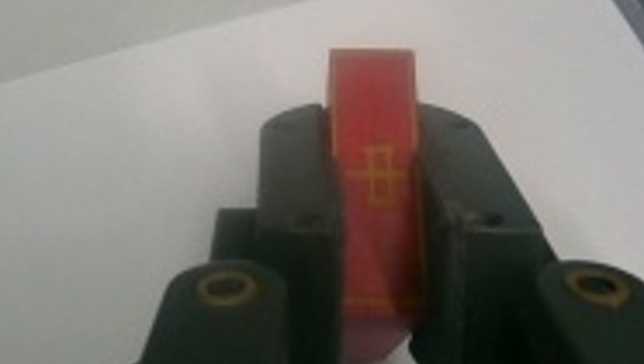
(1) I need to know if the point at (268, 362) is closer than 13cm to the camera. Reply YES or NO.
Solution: YES
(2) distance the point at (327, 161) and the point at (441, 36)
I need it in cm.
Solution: Approximately 6cm
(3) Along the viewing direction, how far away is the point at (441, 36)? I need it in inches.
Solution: Approximately 6in
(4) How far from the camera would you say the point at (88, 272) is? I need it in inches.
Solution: Approximately 5in
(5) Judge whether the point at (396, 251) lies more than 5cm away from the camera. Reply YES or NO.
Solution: YES
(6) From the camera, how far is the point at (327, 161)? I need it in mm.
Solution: Approximately 91mm
